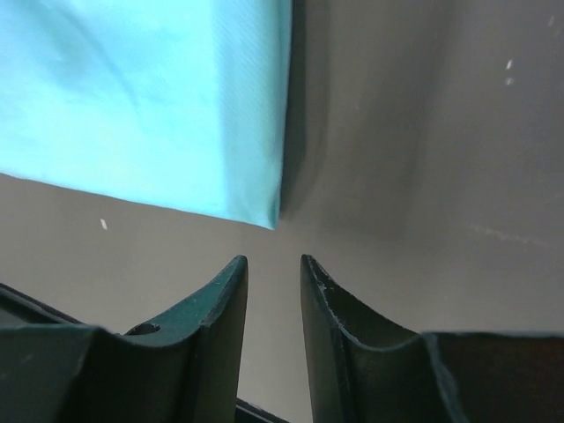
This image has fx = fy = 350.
> How far is the point at (x=527, y=169) away from the point at (x=375, y=129) (metres)?
roughly 0.06 m
> Ranking the point at (x=105, y=290) and the point at (x=180, y=254) by distance from the camera, which comes out farther?
the point at (x=105, y=290)
> Estimate the camera's range to the point at (x=527, y=169). (in metres)
roughly 0.13 m
> Can you tell if the point at (x=419, y=108) is more than 0.2 m away from the camera? Write 1 for yes and 0 for no.
0
> How far into the scene is the point at (x=187, y=173), counting from the camera (metres)?
roughly 0.17 m
> Between the point at (x=419, y=108) and the point at (x=105, y=290), what's the distance (metres)?
roughly 0.26 m
